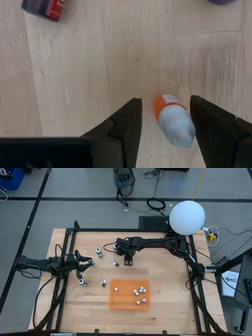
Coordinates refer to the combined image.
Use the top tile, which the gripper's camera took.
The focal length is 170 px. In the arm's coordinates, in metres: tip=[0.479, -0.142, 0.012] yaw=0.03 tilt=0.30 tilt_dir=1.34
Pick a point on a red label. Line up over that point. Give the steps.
Red label: pixel (58, 0)
Spot straight below the gripper: (167, 101)
Offset right in the picture ≈ -0.061 m
Offset up in the picture ≈ 0.058 m
Picture right, in the arm's axes = (cos(yaw), sin(yaw)) = (cos(0.03), sin(0.03)) = (1.000, 0.030)
Picture up, in the arm's axes = (-sin(yaw), cos(yaw)) = (-0.030, 1.000)
Move = offset right × picture right + offset up × picture up = -0.061 × (1.000, 0.030) + 0.058 × (-0.030, 1.000) = (-0.063, 0.056) m
Target = tip + move = (0.479, -0.142) + (-0.063, 0.056) = (0.416, -0.086) m
Length of the move = √((-0.063)² + 0.056²) = 0.084 m
Lined up before the move (within 0.02 m)? 0.084 ≥ 0.02, so no
